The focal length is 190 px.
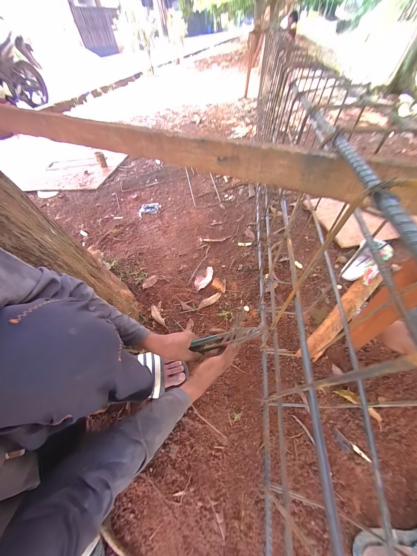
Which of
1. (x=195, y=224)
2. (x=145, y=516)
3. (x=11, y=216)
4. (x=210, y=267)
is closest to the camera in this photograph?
(x=11, y=216)

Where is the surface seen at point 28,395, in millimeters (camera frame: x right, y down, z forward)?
(-145, 95, 150)

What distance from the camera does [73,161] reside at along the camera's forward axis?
1608 millimetres

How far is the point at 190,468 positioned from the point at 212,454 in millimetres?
59

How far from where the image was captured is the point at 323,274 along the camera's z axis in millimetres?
742

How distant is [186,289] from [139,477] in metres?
0.52

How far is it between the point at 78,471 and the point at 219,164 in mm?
486

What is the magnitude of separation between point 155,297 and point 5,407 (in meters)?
0.56

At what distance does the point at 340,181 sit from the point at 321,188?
2.0 centimetres

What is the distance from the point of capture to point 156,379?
501mm

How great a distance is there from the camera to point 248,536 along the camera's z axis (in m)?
0.39

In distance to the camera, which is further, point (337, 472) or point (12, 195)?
point (337, 472)

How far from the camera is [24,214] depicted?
0.40m

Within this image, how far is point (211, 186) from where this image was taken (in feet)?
3.79

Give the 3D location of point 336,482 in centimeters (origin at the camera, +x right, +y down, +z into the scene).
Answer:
(29.7, 47.6, 43.3)

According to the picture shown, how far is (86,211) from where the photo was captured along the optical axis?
3.750 ft

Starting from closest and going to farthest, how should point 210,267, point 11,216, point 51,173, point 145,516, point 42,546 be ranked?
1. point 42,546
2. point 11,216
3. point 145,516
4. point 210,267
5. point 51,173

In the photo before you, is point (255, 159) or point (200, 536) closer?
point (255, 159)

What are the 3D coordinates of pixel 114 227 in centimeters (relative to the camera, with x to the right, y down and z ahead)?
(-50.3, -26.9, 99.1)

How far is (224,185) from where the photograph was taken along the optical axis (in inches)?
45.54

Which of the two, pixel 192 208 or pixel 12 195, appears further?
pixel 192 208

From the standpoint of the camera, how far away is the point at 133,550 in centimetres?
39.6

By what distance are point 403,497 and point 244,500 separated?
1.192 feet
